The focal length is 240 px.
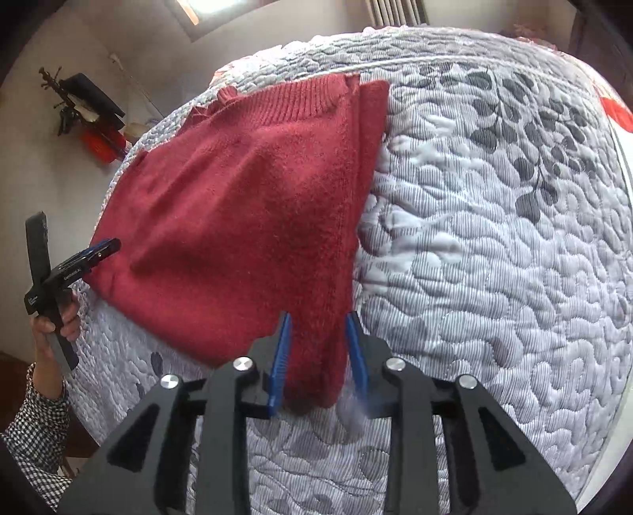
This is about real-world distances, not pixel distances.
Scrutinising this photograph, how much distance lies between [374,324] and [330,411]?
0.203 feet

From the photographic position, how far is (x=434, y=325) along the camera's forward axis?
126 millimetres

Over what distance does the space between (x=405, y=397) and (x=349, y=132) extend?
166 millimetres

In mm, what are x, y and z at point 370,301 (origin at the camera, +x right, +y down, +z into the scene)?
(32, 25, 147)

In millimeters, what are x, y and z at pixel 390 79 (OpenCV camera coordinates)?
(71, -178, 183)

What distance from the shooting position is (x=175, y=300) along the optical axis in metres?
0.193

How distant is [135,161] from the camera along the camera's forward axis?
349 mm

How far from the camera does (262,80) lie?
0.887 ft

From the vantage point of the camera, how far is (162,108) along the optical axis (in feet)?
6.034

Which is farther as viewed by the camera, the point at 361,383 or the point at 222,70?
the point at 222,70

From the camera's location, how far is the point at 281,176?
0.552 feet

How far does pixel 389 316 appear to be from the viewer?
0.454 ft

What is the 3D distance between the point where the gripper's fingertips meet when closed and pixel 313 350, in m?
0.017

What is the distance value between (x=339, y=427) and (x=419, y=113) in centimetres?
23.9

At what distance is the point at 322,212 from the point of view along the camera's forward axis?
0.494 ft

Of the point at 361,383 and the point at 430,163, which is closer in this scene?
the point at 361,383

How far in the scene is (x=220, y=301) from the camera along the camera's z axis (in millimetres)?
175

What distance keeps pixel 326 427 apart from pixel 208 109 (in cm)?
43.3

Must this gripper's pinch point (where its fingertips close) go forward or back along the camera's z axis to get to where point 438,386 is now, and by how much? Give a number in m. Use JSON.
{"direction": "back", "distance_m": 0.061}

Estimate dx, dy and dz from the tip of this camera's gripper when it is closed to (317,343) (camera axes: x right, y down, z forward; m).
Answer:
(-0.001, 0.011, 0.006)

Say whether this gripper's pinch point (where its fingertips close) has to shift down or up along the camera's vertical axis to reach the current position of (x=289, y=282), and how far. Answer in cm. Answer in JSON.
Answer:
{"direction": "up", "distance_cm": 2.3}

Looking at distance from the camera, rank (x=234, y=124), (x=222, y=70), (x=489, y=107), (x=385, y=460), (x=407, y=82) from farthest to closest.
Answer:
(x=222, y=70)
(x=234, y=124)
(x=407, y=82)
(x=489, y=107)
(x=385, y=460)

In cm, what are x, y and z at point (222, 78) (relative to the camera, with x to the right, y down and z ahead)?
(-51.7, -98.8, 96.7)

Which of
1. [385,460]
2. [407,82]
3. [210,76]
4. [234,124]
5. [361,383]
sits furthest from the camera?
[210,76]

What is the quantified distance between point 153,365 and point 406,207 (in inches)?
11.19

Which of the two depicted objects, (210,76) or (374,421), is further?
(210,76)

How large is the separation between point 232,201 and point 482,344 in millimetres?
207
